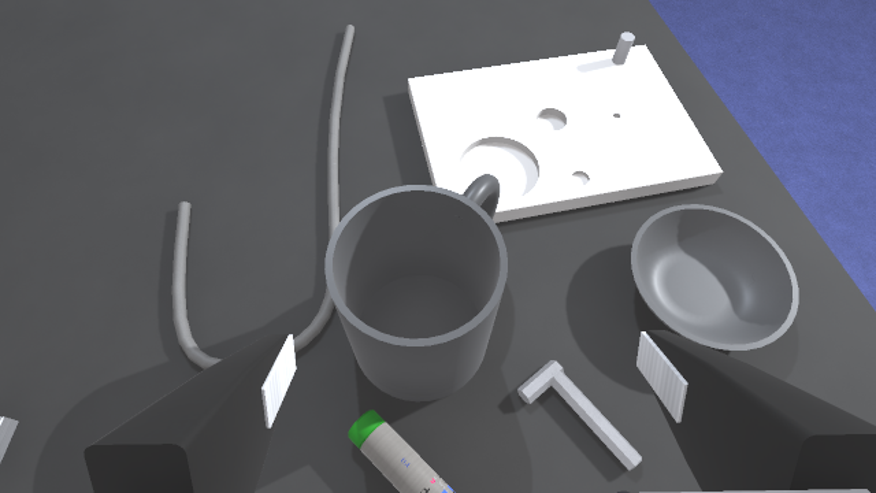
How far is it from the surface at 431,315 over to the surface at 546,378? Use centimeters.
7 centimetres
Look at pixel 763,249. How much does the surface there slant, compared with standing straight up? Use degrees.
29°
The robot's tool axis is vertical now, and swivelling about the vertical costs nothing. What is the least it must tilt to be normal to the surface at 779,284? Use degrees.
60°
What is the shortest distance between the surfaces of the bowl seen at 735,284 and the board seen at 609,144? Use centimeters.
3 centimetres
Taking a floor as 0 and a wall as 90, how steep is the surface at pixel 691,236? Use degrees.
43°
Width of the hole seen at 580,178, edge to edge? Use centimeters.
1 centimetre
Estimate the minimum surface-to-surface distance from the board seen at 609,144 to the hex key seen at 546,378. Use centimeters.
9 centimetres
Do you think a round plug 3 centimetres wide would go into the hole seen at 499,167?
yes
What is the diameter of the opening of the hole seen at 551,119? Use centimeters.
2 centimetres
